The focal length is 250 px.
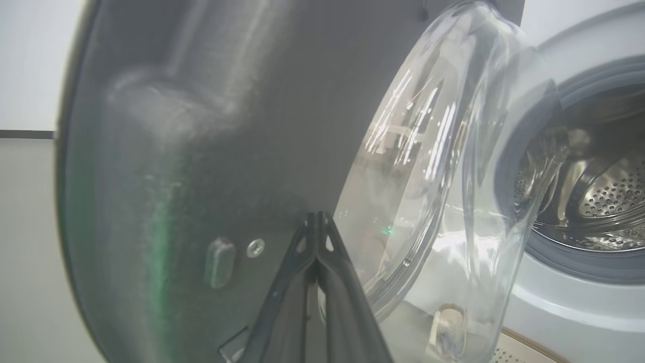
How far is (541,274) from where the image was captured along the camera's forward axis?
0.422 metres

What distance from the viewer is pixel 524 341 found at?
0.428 m

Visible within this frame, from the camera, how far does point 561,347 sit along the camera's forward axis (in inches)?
15.76
